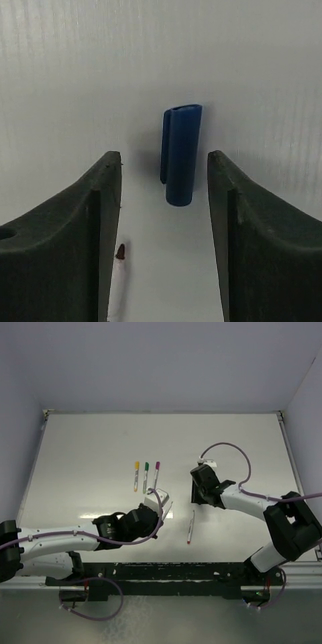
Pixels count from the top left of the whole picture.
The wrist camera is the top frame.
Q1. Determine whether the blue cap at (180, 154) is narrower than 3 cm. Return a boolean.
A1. true

